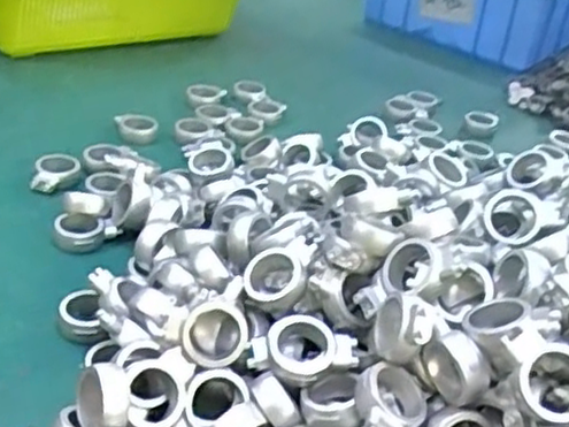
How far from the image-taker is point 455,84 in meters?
0.689

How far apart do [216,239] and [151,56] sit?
1.118 ft

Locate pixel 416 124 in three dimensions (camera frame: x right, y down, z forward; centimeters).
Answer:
(9.9, -6.6, 58.0)

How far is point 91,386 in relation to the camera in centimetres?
28.2

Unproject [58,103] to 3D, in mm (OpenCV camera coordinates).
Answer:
(-158, -77, 539)

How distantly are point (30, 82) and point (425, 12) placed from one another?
39.7cm

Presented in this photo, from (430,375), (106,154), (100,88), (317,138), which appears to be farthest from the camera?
(100,88)

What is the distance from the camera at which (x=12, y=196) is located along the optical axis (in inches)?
17.25

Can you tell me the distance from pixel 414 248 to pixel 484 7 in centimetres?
47.3

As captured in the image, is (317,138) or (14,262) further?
(317,138)

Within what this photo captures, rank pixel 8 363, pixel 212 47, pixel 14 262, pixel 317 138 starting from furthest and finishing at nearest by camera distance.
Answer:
pixel 212 47 → pixel 317 138 → pixel 14 262 → pixel 8 363

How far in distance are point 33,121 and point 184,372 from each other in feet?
0.915

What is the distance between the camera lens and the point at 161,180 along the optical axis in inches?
16.90

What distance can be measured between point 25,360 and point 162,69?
0.348 meters

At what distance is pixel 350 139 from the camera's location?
0.540 m

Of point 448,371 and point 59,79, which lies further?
point 59,79

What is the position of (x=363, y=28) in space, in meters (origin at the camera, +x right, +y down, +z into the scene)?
(0.081, -0.188, 0.782)

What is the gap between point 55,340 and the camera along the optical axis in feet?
1.125

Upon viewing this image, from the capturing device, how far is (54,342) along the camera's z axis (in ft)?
1.124

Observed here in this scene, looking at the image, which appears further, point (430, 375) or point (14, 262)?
point (14, 262)

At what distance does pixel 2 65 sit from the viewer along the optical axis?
1.939ft

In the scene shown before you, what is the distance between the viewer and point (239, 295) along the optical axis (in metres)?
0.322

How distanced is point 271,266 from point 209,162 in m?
0.135
